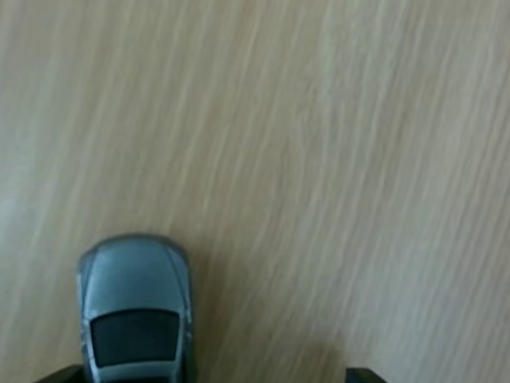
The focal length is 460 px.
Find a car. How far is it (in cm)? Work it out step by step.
Pixel: (133, 276)
Edges: (85, 376), (195, 367)
Span in pixels = sqrt((195 - 85)^2 + (376 - 367)^2) = 110 px
Physical span ≈ 2.6 cm
Distance from the camera = focal length * physical span / span in pixels = 460 * 2.6 / 110 = 10.9 cm
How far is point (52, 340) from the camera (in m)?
0.115
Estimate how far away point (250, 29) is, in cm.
11.1
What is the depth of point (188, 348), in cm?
10.9
